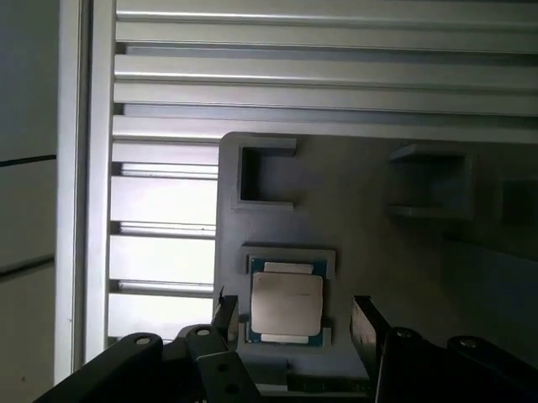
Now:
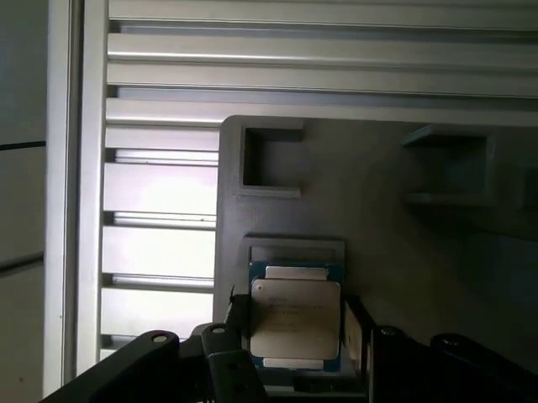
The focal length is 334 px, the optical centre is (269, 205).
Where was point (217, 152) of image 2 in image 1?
[216, 166]
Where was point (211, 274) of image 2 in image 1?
[211, 281]
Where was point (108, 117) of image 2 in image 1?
[114, 133]
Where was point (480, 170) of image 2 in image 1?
[459, 186]
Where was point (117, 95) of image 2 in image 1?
[123, 112]
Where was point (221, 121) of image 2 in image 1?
[220, 137]
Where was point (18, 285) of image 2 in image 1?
[20, 286]
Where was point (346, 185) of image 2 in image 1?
[338, 197]
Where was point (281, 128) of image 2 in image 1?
[276, 148]
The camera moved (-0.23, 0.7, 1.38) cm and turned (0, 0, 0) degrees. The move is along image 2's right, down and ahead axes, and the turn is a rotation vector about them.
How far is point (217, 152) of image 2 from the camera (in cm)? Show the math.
In image 1: (216, 166)
Lens distortion: small
With the camera's turn undone = (216, 166) rotated by (0, 0, 0) degrees = (216, 166)
Parallax in y = 166 − 152 = 14 px
Pixels from centre = 166 − 205 = -39 px
Depth = (focal length × move down − pixels from centre × move ahead) / parallax = (334 × 0.7 − (-39) × 1.38) / 14 = (233.8 − (-53.82)) / 14 = 287.62 / 14 = 20.5 cm
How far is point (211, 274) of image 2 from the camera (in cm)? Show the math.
In image 1: (211, 281)
Lens distortion: small
With the camera's turn undone = (211, 281) rotated by (0, 0, 0) degrees = (211, 281)
Parallax in y = 281 − 274 = 7 px, too small to triangulate
Depth by eye ≈ 20.8 cm
